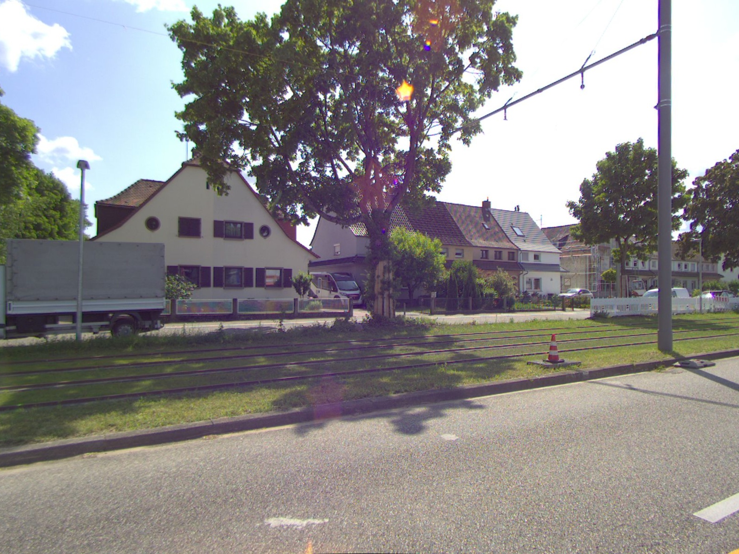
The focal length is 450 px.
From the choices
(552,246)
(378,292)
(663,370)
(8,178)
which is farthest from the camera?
(552,246)

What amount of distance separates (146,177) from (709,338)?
3048cm

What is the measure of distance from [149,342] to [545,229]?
58134 mm

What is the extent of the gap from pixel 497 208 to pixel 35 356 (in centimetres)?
4849

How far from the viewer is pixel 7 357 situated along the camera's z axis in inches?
382

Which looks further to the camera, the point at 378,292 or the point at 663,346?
the point at 378,292

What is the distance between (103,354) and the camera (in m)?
10.1

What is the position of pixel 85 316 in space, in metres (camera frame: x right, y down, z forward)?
(-8.06, 1.08, 12.92)

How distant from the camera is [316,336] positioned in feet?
44.2

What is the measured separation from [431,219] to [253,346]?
115 feet

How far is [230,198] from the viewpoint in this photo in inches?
1116

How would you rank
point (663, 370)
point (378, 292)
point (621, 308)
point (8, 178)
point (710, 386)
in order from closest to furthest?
1. point (710, 386)
2. point (663, 370)
3. point (8, 178)
4. point (378, 292)
5. point (621, 308)

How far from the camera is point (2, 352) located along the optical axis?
33.1 feet

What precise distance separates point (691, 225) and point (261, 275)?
35134 mm

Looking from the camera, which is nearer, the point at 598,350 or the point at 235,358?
the point at 235,358

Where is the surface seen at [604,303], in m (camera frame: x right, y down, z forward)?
(12.57, 1.37, 24.33)

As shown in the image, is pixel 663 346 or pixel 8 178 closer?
pixel 663 346

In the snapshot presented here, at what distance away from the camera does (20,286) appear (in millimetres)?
11863

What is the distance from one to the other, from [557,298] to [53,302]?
128ft

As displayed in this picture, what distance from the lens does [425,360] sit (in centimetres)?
918

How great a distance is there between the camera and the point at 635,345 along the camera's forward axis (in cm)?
1137

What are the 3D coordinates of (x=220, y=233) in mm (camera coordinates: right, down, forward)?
(-9123, -2576, 27939)

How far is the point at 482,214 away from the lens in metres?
49.7
